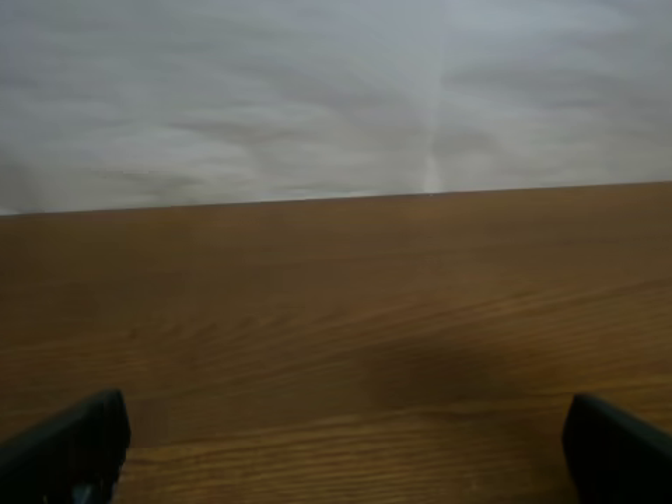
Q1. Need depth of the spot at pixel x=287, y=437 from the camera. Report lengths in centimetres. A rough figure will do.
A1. I'd say 30 cm.

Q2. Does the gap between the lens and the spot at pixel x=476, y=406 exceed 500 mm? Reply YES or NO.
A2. NO

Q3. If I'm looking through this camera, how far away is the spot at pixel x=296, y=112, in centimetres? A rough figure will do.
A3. About 59 cm from the camera.

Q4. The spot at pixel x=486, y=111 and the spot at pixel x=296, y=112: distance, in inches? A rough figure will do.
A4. Roughly 10 in.

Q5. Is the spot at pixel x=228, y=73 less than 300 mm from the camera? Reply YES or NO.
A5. NO

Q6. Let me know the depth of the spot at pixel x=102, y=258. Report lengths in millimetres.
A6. Close to 494 mm.

